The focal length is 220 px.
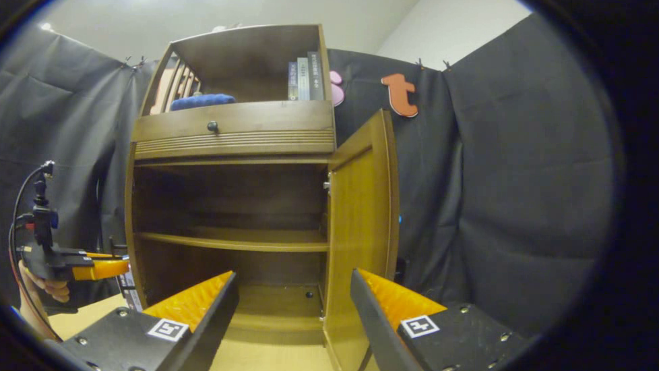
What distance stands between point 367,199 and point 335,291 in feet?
0.931

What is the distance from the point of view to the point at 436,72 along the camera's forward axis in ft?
3.481

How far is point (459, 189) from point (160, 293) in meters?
1.327

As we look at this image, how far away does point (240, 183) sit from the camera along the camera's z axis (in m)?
0.823

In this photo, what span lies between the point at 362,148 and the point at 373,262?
0.519ft

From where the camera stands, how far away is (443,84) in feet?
3.414

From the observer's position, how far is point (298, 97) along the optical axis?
61.3 cm

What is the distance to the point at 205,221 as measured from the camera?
79.2 cm

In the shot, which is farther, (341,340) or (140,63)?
(140,63)

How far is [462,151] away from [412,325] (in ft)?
3.731

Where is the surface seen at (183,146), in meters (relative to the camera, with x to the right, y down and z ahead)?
(-0.350, -0.112, 0.431)

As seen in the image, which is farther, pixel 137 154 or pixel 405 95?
pixel 405 95

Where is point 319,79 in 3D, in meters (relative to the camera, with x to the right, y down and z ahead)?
(-0.020, -0.372, 0.604)

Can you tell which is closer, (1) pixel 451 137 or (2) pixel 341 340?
(2) pixel 341 340

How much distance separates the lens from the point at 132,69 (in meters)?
0.633

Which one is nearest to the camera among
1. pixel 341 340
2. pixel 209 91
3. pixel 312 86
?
pixel 341 340

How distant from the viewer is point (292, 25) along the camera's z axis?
1.860 feet

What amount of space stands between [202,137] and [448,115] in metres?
1.146

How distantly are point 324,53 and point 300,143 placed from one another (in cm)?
37.5

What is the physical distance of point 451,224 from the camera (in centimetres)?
93.6

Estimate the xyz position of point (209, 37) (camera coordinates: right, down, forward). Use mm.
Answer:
(-416, -643, 537)

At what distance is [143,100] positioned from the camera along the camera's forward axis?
2.270 feet

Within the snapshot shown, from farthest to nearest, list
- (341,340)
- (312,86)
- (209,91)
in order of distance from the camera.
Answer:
(209,91) → (312,86) → (341,340)
